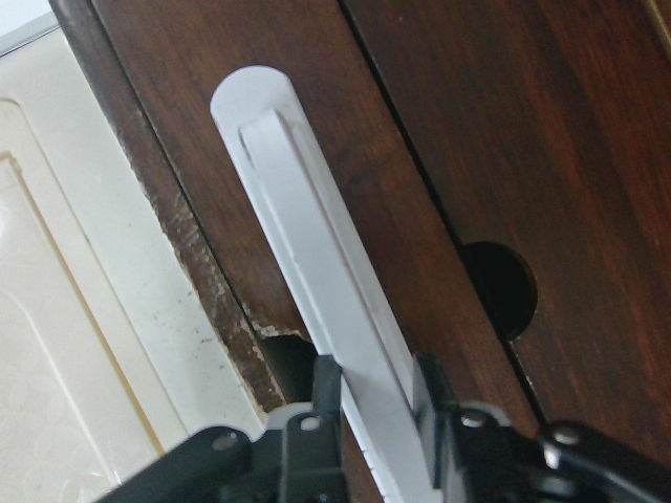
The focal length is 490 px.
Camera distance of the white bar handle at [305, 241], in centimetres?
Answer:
14.7 centimetres or so.
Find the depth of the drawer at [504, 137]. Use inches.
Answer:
Close to 6.9 inches.
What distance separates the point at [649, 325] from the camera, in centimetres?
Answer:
Estimated at 17.8 centimetres.
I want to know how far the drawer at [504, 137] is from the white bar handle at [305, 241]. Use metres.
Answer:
0.083 metres or so.
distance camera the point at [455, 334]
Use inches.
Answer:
Roughly 6.9 inches.
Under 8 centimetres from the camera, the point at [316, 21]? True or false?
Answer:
False
